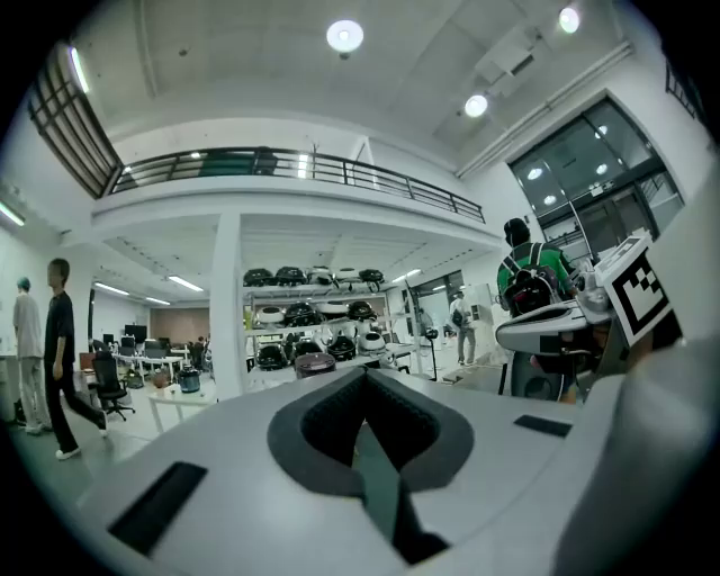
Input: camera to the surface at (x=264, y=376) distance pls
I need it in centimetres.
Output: I'd say 135.5 cm.
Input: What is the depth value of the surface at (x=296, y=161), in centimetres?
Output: Looks like 203.4 cm.
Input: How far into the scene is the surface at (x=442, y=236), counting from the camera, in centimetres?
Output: Around 267.8 cm.
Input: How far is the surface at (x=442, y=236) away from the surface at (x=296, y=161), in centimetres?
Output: They're about 256.9 cm apart.
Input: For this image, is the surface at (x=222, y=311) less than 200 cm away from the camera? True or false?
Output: True.
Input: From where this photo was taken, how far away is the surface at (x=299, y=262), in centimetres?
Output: Roughly 360.2 cm from the viewpoint.
